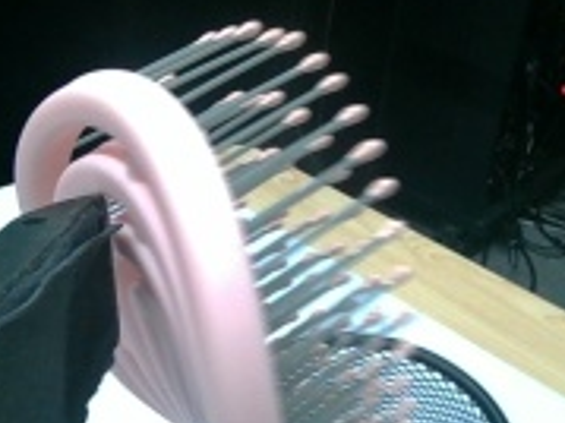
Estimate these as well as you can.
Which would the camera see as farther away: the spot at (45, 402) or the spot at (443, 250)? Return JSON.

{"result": "spot at (443, 250)"}

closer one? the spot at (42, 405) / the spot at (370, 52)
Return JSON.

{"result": "spot at (42, 405)"}

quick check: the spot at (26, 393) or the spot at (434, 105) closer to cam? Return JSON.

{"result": "spot at (26, 393)"}

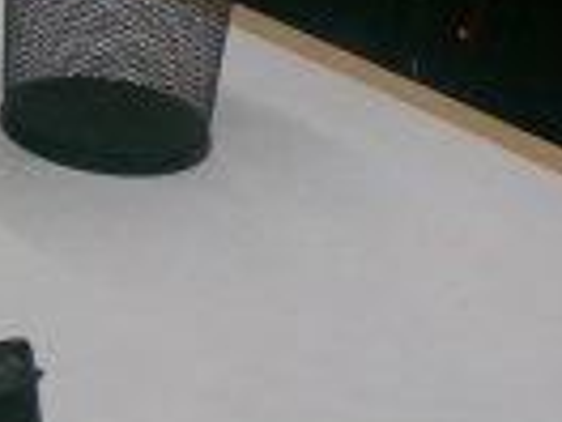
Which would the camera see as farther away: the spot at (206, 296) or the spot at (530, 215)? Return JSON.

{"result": "spot at (530, 215)"}

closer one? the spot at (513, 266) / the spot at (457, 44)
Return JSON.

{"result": "spot at (513, 266)"}

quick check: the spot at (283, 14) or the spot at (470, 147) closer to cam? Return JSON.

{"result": "spot at (470, 147)"}

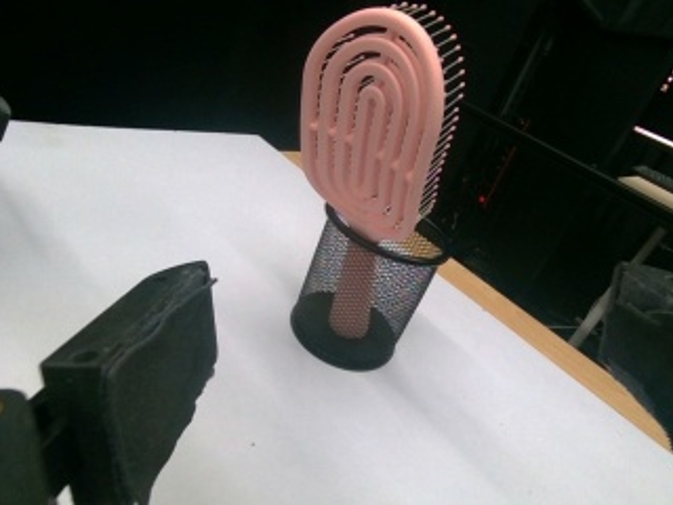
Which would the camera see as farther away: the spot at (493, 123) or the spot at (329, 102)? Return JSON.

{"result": "spot at (493, 123)"}

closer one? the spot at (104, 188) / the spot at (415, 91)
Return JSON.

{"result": "spot at (415, 91)"}

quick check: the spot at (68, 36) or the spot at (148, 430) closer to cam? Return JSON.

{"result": "spot at (148, 430)"}

